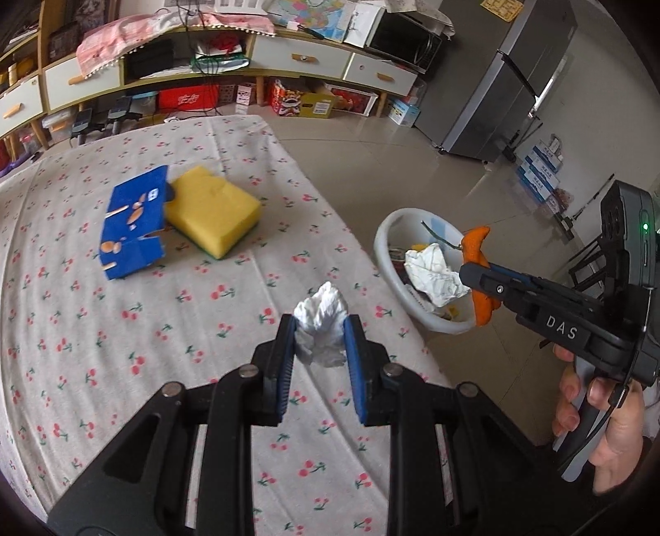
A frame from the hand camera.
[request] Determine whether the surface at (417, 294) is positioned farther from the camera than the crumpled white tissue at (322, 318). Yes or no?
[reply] Yes.
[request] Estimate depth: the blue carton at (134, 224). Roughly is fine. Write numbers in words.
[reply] Seven inches.
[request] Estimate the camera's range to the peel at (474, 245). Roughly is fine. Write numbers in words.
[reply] Seven inches.
